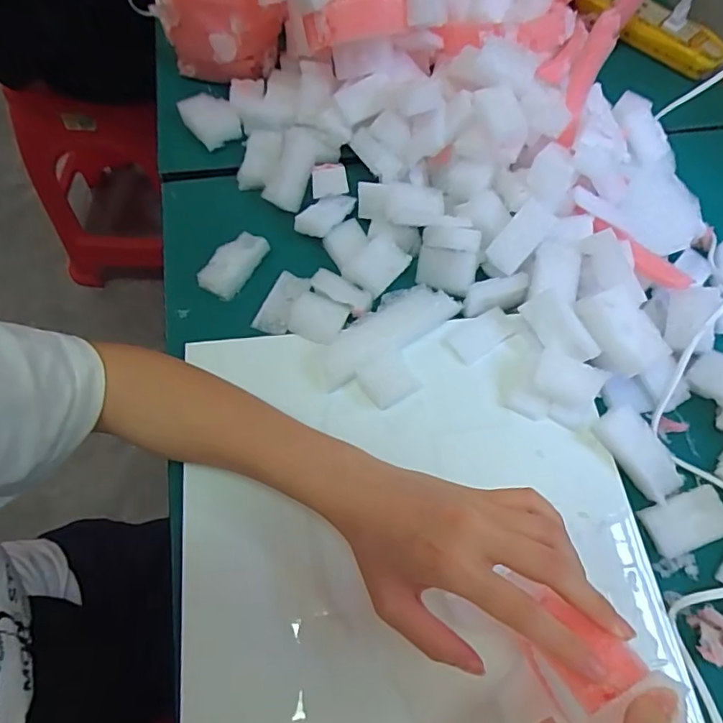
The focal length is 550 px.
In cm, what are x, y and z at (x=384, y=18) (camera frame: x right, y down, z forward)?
(1.8, -27.0, 43.0)

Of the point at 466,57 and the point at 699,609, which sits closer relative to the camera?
the point at 699,609

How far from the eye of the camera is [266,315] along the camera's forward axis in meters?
0.430

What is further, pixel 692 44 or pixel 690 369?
pixel 692 44

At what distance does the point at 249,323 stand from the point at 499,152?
0.243m

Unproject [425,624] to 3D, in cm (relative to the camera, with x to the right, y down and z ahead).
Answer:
(3.0, 12.6, 26.2)

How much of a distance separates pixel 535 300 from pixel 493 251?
5.4 centimetres

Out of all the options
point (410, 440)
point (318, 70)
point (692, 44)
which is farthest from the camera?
point (692, 44)

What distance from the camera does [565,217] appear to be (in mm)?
447

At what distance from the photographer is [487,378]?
41.2cm

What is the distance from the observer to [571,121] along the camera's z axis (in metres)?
0.443

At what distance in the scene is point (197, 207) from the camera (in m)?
0.483

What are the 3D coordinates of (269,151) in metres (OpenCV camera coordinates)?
(-0.080, -0.184, 0.478)

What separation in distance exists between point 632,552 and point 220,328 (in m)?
0.332

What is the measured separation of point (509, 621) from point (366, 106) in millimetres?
407

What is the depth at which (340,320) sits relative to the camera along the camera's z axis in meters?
0.417

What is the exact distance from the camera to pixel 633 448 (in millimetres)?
381

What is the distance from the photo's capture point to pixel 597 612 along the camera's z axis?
23.9 cm

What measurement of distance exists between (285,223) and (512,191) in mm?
188

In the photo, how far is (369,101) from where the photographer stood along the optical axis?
46.4cm

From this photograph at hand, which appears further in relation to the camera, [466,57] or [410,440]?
[466,57]

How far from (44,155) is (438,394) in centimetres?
98.0

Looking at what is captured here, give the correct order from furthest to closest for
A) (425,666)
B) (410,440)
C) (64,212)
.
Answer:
1. (64,212)
2. (410,440)
3. (425,666)
